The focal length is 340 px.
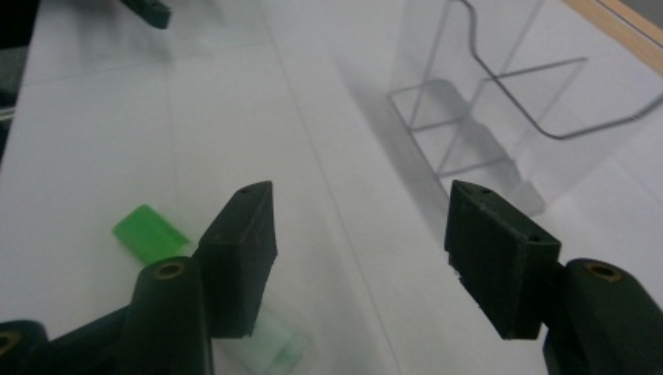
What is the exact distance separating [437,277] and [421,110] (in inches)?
4.12

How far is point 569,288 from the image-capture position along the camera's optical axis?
0.213ft

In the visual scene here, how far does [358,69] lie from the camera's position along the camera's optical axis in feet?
0.92

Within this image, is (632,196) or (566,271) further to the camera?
(632,196)

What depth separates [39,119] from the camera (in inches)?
9.55

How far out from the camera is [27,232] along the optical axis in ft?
0.64

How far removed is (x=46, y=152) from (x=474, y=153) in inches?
10.84

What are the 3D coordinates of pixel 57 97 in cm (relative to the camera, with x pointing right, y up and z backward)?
(-20.7, 6.9, -25.5)

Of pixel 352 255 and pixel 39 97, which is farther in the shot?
pixel 39 97

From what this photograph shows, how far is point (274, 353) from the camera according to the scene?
14.8 centimetres

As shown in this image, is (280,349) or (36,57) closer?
(280,349)

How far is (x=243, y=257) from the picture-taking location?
7.3 centimetres

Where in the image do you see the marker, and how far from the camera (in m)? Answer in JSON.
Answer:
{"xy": [147, 235], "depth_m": 0.183}

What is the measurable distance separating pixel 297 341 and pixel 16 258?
16.4 centimetres

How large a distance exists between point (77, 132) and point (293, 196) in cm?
16.4

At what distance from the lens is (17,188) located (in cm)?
21.2

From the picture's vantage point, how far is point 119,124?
243mm

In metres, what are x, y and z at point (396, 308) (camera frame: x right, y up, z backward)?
(0.034, -0.062, -0.175)
